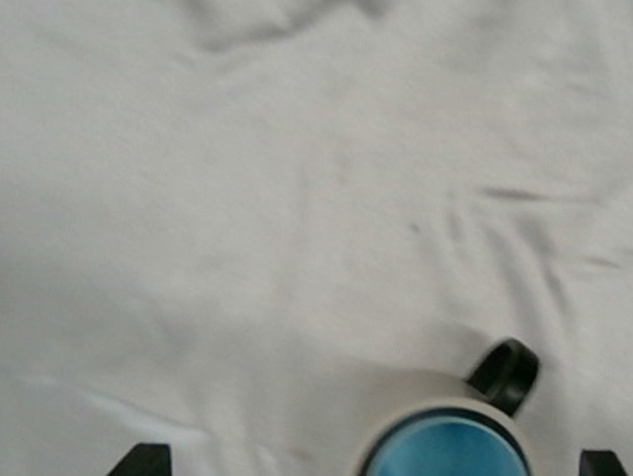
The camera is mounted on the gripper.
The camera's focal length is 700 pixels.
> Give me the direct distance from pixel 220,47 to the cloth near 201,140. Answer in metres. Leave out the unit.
0.055
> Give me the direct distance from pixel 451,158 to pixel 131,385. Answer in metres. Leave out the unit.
0.224
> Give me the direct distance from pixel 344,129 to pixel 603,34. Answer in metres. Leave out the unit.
0.166
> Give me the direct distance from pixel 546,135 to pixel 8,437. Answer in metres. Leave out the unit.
0.351
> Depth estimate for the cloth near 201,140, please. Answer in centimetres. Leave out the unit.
40.9
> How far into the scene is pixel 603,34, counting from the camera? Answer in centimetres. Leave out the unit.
39.3
